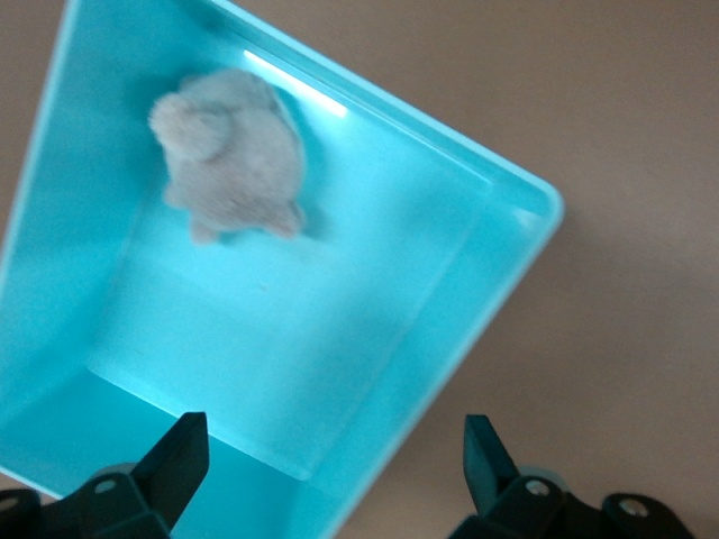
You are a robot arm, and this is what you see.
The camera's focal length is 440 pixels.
Input: In a per-half count of items, which half's total, left or right, does the grey plush toy add to?
1: right
2: left
Output: 2
Input: If only the right half of the picture were blacked out, would the grey plush toy be mostly blacked out too?
1: yes
2: no
Output: 2
